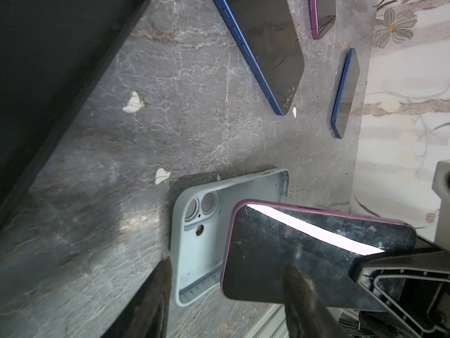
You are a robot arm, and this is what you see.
Q1. With the least rotation, the arm should get the blue-edged phone at (x=349, y=76) off the edge of the image. Should the camera yaw left or right?
A1. left

Q2. Scanning the camera image from right to left, does the blue-edged phone at (x=349, y=76) show up earlier than the gripper?
A2. yes

